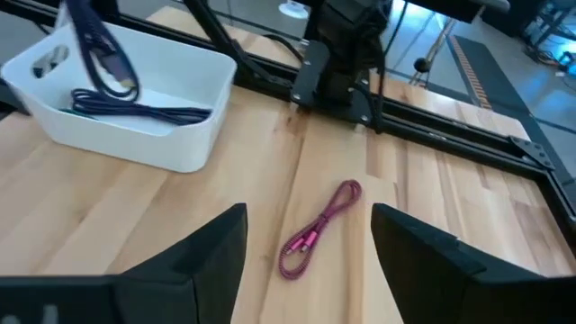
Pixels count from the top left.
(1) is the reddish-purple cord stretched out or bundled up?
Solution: It's bundled up into a long, narrow loop.
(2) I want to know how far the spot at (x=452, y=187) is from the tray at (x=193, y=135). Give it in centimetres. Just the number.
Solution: 36.2
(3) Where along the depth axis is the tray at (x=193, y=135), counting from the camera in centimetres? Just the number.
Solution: 28.8
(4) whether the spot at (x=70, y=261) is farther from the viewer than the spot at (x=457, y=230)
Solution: no
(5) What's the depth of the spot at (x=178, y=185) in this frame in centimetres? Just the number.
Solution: 32.1
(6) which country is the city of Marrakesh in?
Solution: Morocco
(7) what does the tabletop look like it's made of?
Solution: Light-coloured wood
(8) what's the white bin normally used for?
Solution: It's normally used for holding and organizing small items.
